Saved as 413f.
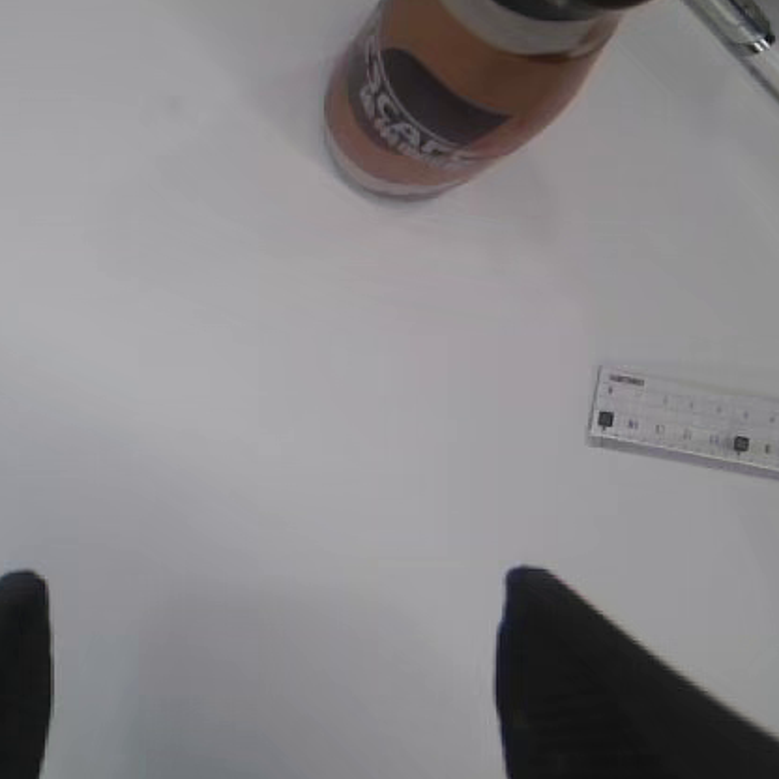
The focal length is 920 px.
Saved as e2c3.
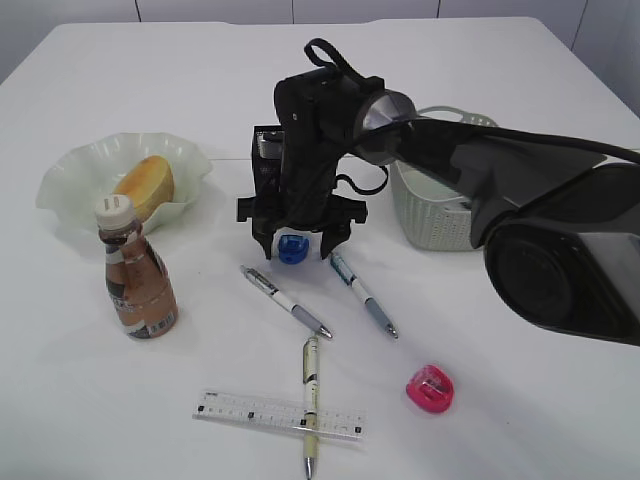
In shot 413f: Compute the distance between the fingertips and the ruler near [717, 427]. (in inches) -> 10.6
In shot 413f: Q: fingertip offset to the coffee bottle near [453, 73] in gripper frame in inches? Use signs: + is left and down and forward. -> -1.7, -2.6, 5.3
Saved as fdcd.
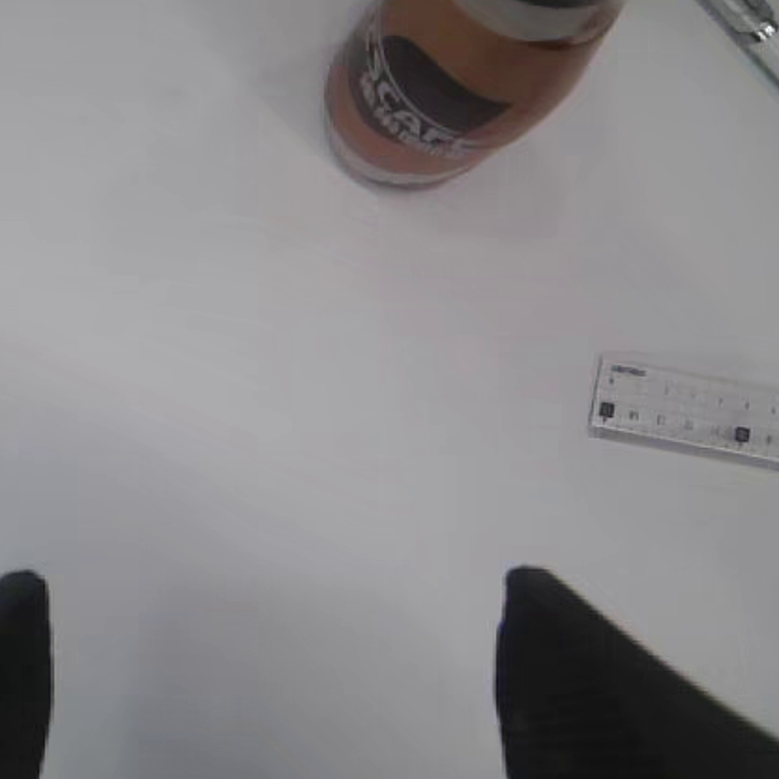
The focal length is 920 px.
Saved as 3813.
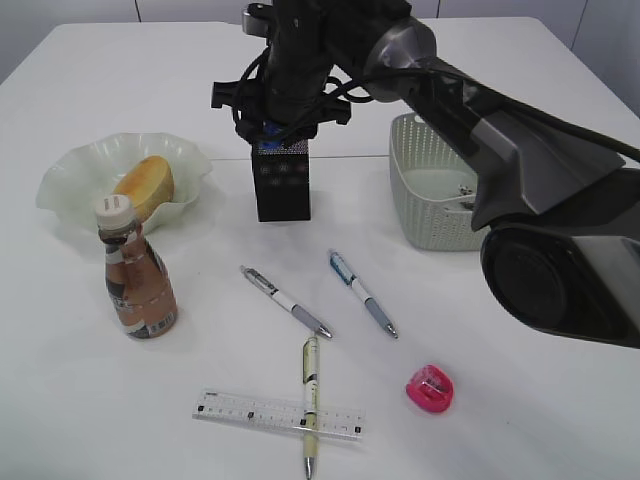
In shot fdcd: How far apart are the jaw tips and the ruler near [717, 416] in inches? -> 10.6
